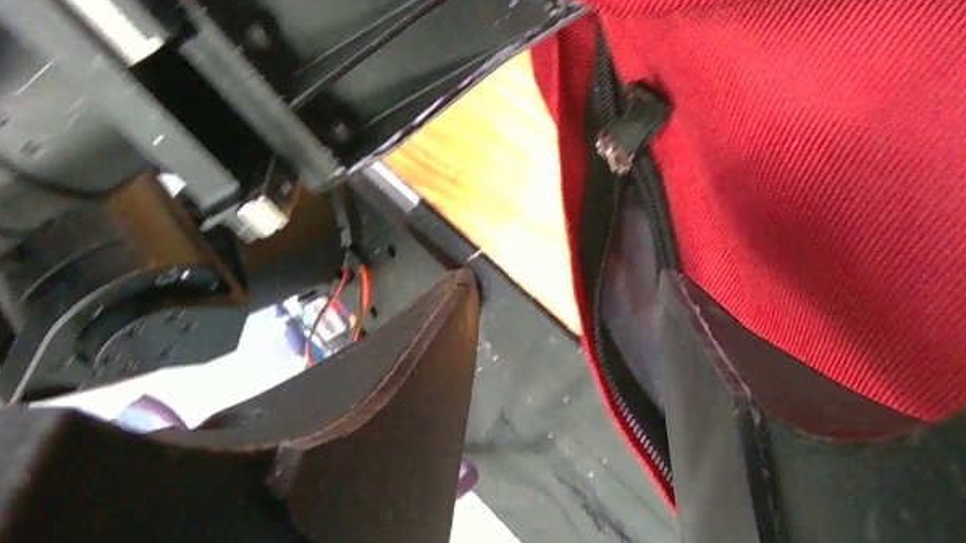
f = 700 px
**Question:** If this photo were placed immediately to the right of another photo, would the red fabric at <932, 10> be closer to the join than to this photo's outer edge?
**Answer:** no

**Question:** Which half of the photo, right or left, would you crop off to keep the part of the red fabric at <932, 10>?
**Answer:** left

